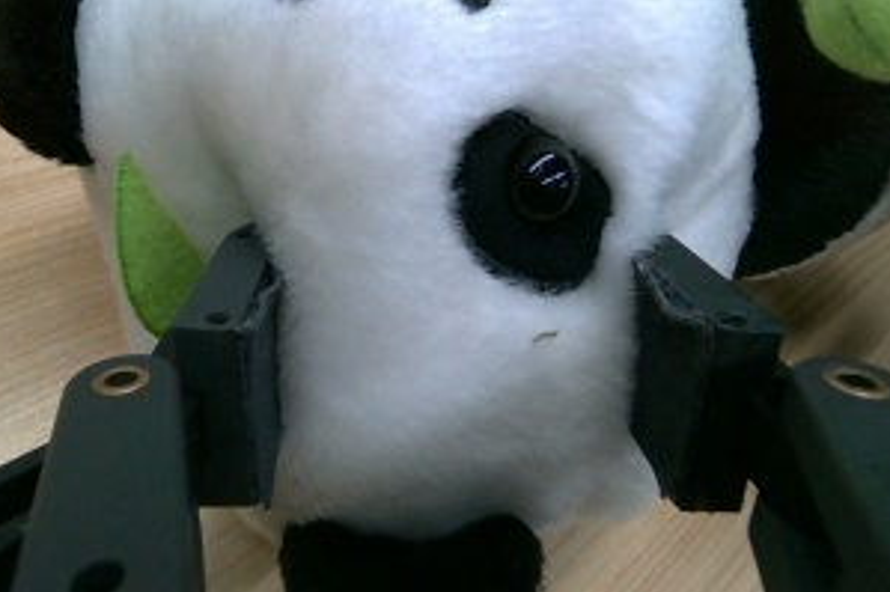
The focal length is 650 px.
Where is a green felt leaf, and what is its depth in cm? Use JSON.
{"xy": [162, 263], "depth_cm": 11.2}
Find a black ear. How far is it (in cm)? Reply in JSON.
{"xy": [25, 13], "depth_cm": 11.2}
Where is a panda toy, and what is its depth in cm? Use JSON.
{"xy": [480, 90], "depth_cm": 8.6}
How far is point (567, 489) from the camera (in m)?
0.101
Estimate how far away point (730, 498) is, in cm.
7.5
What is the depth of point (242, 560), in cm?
12.9
